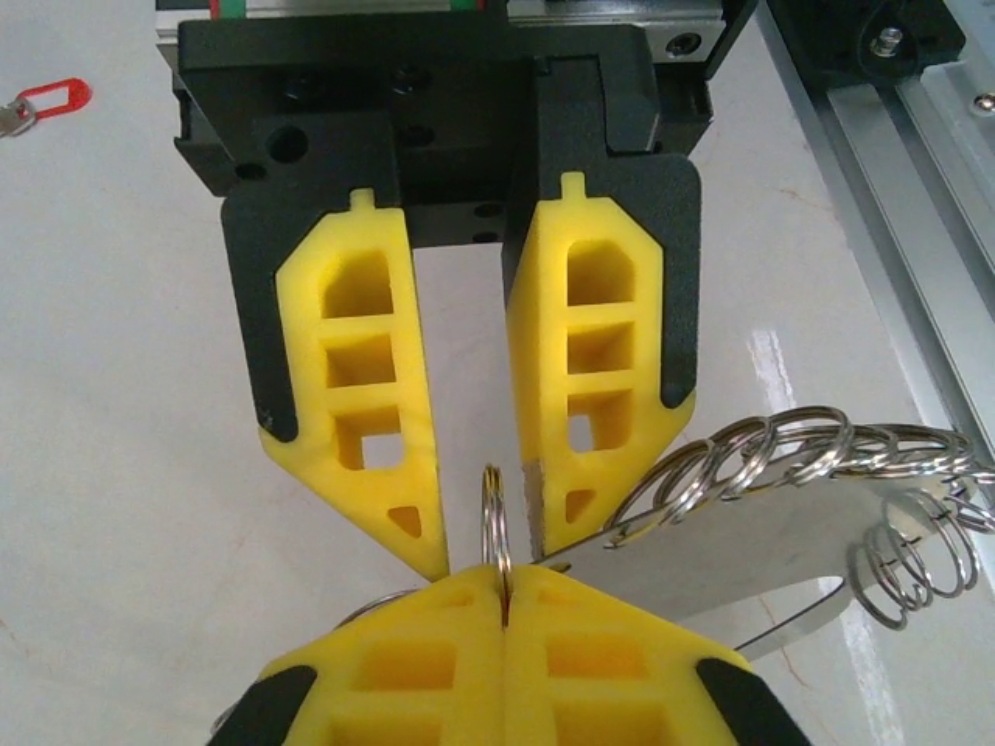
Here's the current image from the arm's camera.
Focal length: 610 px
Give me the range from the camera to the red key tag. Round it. Roughly 0.37m from the viewpoint.
